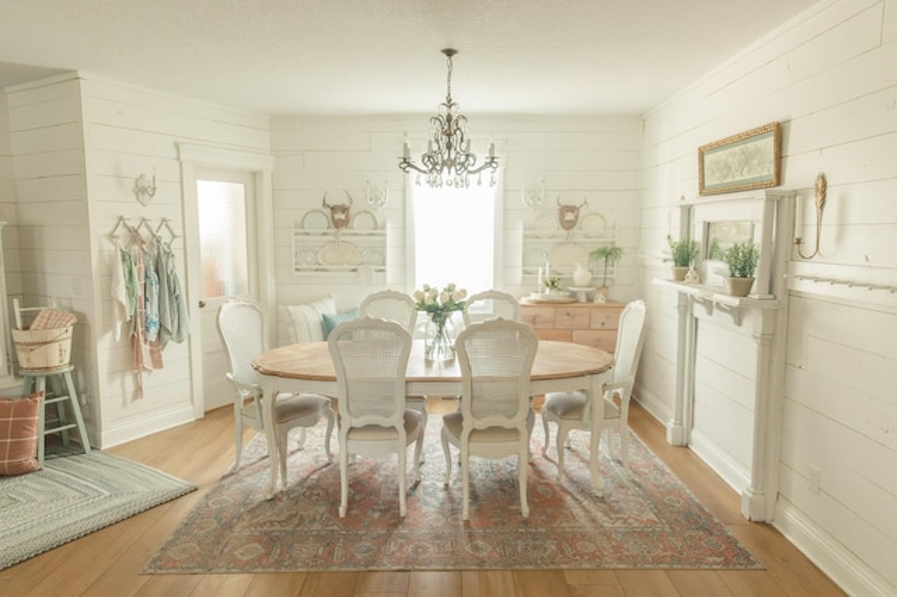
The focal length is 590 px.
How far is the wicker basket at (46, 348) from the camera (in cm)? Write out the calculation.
Edges: (14, 346), (72, 346)
Real size ≈ 36.5 cm
Apparent size = 72 - 14 = 58 px
Depth = focal length * real size / apparent size = 590 * 36.5 / 58 = 371.3 cm
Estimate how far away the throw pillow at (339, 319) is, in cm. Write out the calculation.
Edges: (321, 322), (358, 316)
Real size ≈ 32.0 cm
Apparent size = sqrt((358 - 321)^2 + (322 - 316)^2) = 37 px
Depth = focal length * real size / apparent size = 590 * 32.0 / 37 = 510.3 cm
